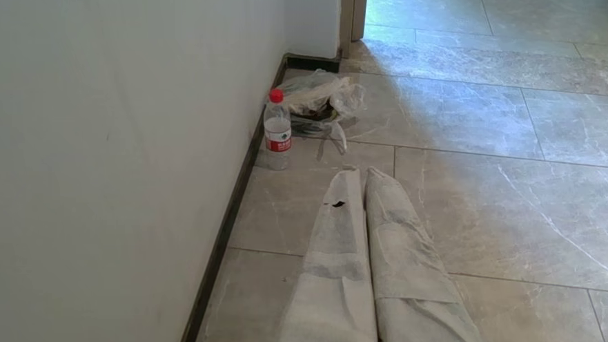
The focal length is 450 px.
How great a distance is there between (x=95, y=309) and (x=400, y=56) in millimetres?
1394

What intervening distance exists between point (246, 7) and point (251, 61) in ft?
0.43

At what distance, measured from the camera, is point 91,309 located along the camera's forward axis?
1.651 feet

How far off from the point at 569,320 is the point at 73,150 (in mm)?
909

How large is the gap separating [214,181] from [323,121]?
0.44 m

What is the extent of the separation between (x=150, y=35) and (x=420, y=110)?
38.05 inches

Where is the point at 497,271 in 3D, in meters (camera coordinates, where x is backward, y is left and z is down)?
(-0.934, -0.418, 0.218)

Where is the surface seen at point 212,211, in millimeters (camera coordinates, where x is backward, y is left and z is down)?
(-929, 187, 86)

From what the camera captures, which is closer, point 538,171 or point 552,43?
point 538,171

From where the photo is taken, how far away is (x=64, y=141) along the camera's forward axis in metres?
0.44

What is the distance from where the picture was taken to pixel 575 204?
3.551 ft

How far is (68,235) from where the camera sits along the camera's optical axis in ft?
1.49

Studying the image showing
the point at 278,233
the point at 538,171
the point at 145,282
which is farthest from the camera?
the point at 538,171

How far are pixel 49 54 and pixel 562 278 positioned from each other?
98.5 cm

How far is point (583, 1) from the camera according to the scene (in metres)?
2.04

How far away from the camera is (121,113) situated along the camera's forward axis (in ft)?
1.77

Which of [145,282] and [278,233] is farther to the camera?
[278,233]

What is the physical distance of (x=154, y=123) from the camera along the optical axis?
62.9 centimetres

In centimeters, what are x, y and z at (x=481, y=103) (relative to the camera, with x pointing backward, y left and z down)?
(-141.3, -56.1, -21.0)

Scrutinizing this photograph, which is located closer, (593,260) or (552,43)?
(593,260)

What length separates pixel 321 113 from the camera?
1.28 meters

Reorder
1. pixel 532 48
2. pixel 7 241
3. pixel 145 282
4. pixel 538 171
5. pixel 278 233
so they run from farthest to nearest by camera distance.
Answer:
pixel 532 48 > pixel 538 171 > pixel 278 233 > pixel 145 282 > pixel 7 241

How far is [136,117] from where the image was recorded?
1.889 feet
